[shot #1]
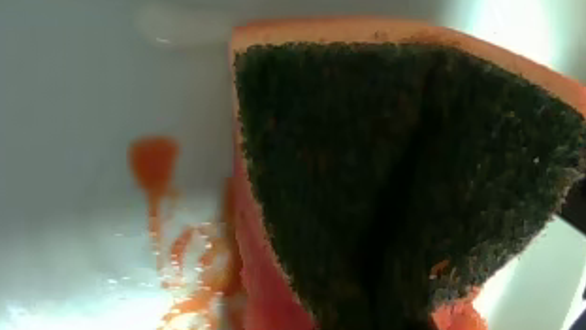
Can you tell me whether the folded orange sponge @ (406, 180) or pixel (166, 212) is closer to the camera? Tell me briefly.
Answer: The folded orange sponge @ (406, 180) is closer to the camera.
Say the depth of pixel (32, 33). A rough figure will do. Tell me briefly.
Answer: Pixel (32, 33) sits about 0.10m away.
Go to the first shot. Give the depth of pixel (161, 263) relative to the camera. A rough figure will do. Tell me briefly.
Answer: Approximately 0.12m.
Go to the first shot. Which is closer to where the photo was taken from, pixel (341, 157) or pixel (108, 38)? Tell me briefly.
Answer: Closer: pixel (341, 157)
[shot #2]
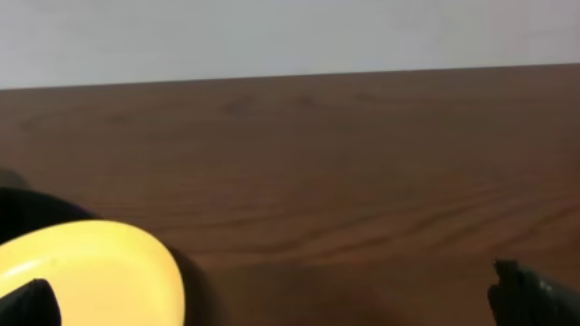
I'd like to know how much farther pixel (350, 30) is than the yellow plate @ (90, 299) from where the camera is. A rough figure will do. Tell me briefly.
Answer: About 0.32m further away.
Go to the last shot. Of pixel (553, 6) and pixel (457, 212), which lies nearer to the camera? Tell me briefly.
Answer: Pixel (457, 212), it seems.
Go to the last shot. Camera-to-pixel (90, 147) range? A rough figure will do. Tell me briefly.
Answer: 0.45m or so.
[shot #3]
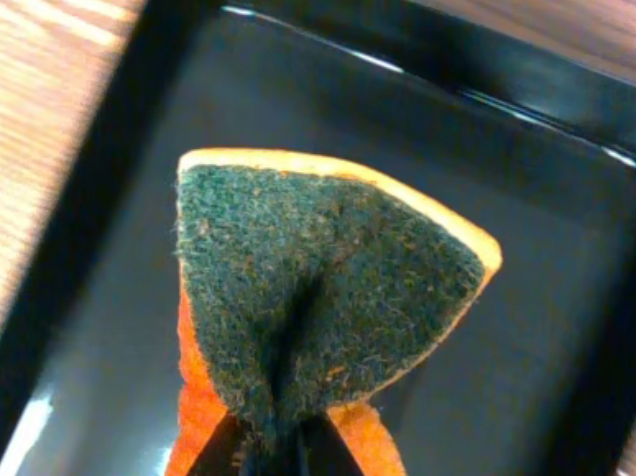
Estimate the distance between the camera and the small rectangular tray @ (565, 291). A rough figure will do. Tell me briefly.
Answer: 0.20m or so.
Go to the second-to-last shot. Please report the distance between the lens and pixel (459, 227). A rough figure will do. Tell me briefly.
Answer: Depth: 0.36m.
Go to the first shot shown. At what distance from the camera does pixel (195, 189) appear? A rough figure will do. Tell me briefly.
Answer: 0.12m, roughly.
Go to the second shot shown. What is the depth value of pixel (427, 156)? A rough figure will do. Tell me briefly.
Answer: Depth: 0.45m.
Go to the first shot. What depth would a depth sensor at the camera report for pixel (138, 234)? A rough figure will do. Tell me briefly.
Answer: 0.12m, roughly.
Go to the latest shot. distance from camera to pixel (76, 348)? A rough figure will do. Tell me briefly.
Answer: About 0.20m.
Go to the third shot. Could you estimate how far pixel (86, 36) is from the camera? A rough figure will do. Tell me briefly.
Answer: Around 0.21m.
